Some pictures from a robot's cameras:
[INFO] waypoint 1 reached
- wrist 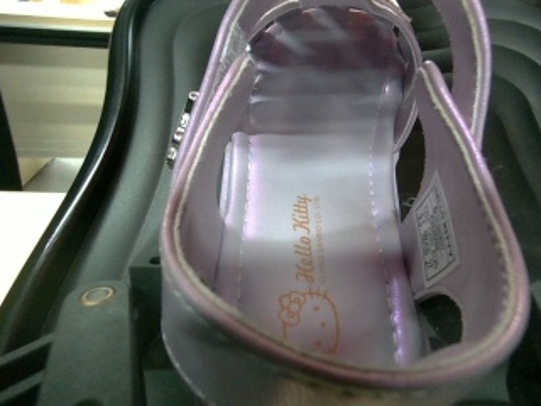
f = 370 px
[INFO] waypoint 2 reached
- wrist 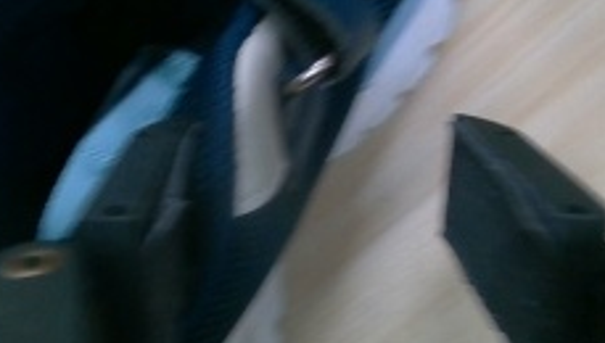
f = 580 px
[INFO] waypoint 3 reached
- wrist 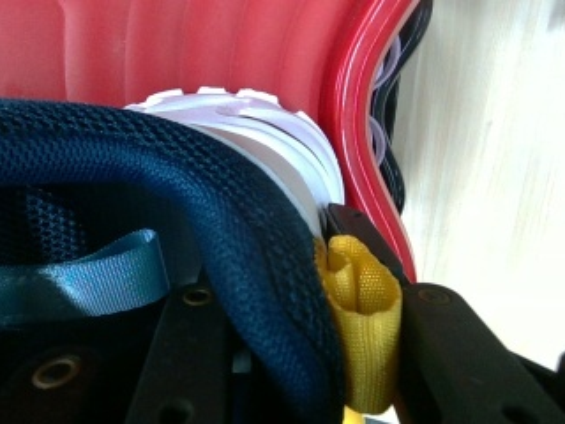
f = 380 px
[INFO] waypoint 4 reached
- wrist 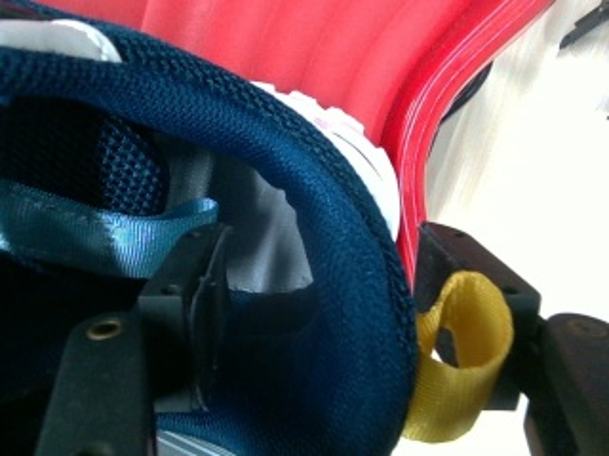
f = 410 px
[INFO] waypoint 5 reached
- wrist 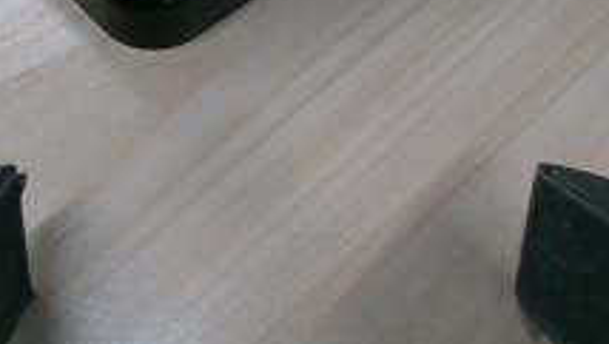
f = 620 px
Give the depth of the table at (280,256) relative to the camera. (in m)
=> 0.106 meters
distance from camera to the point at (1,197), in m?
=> 0.078 meters
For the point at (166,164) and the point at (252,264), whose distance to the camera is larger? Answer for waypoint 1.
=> The point at (166,164)
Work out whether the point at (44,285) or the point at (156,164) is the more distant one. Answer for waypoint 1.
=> The point at (156,164)
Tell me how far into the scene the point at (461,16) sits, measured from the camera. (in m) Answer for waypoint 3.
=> 0.397 meters
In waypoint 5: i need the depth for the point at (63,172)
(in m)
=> 0.107 meters
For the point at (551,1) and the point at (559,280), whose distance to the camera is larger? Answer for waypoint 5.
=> The point at (551,1)
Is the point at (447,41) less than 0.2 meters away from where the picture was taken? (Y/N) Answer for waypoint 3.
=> N
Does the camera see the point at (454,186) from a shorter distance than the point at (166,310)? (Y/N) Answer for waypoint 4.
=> N
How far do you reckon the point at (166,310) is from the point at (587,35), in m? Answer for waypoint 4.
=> 0.487 meters
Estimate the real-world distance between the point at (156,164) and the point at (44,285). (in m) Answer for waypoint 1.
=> 0.061 meters
